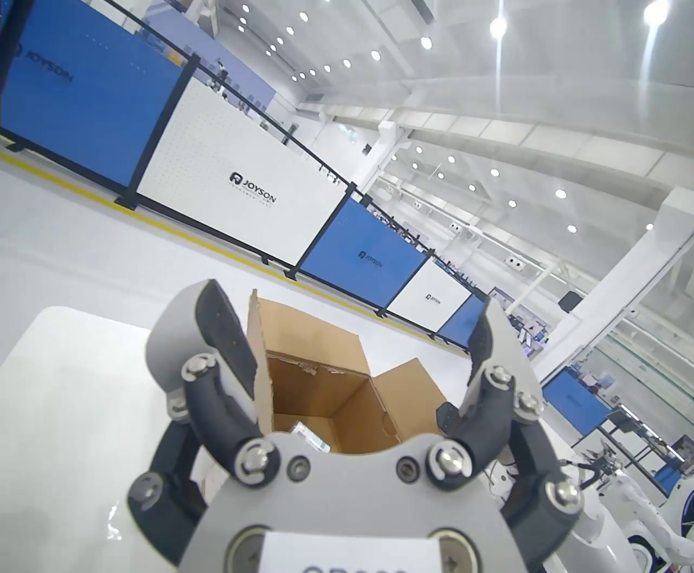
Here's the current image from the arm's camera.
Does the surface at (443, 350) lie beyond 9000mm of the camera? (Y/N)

N

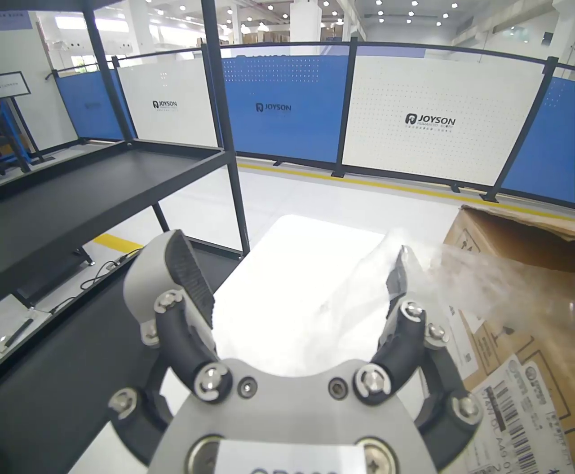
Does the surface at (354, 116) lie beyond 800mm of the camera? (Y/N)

Y

